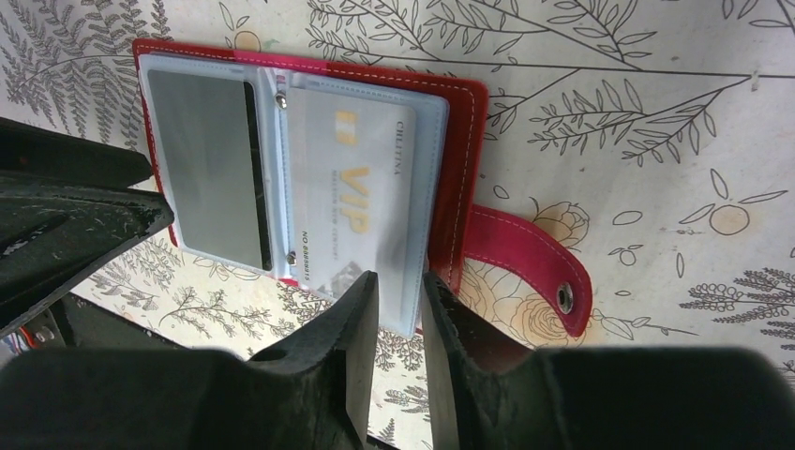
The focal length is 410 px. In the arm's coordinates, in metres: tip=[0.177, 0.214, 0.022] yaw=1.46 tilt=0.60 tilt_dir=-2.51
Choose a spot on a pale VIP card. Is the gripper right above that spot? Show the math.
Pale VIP card: at (349, 133)
Going straight down, the gripper lands at: (405, 272)
Gap right in the image ≈ -0.022 m
Gap up in the image ≈ 0.050 m
Image right, in the arm's axes = (cos(yaw), sin(yaw)) = (cos(1.46), sin(1.46)) = (0.111, 0.994)
Image up, in the arm's axes = (-sin(yaw), cos(yaw)) = (-0.994, 0.111)
Move = gap right × image right + gap up × image up = -0.022 × (0.111, 0.994) + 0.050 × (-0.994, 0.111) = (-0.052, -0.016) m
New position = tip + move = (0.177, 0.214) + (-0.052, -0.016) = (0.125, 0.198) m
Distance to move = √((-0.052)² + (-0.016)²) = 0.054 m
Lined up (within 0.02 m)? 0.054 ≥ 0.02, so no
